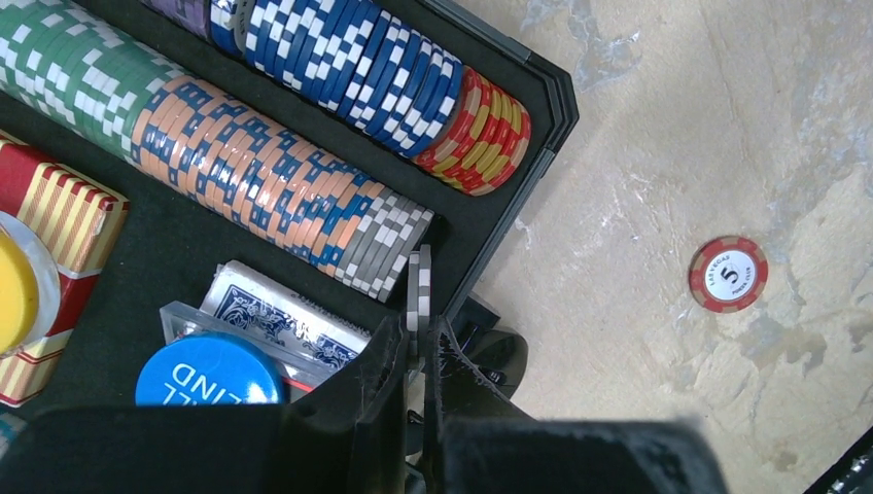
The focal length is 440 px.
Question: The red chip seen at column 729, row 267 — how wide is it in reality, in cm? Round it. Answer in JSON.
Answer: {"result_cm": 4}

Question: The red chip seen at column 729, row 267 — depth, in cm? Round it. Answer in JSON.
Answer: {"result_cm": 22}

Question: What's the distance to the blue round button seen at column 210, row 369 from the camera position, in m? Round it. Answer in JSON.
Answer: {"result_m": 0.15}

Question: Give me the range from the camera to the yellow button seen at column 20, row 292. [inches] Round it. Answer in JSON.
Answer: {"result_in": 6}

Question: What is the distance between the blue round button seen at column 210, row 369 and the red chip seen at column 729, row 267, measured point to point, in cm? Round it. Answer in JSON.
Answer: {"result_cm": 24}

